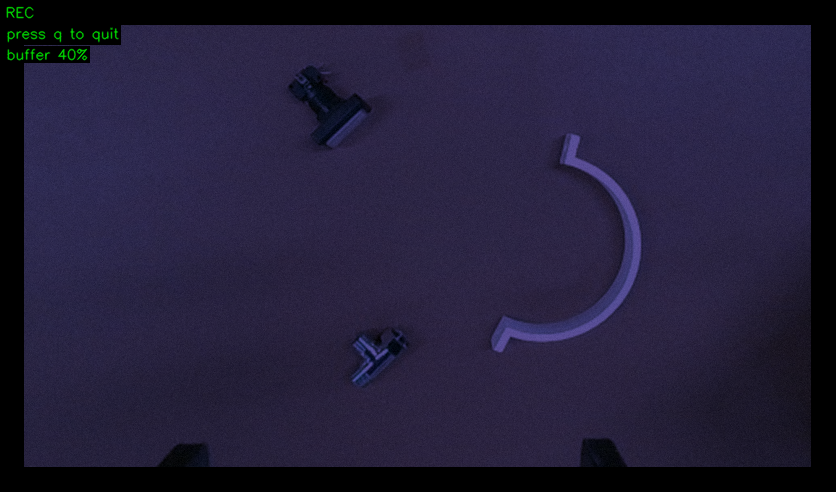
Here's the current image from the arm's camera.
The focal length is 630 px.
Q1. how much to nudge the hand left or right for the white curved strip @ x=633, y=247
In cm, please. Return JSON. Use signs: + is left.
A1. {"left_cm": -17.5}

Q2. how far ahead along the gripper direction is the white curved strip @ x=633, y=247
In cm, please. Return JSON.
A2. {"answer_cm": 37.0}

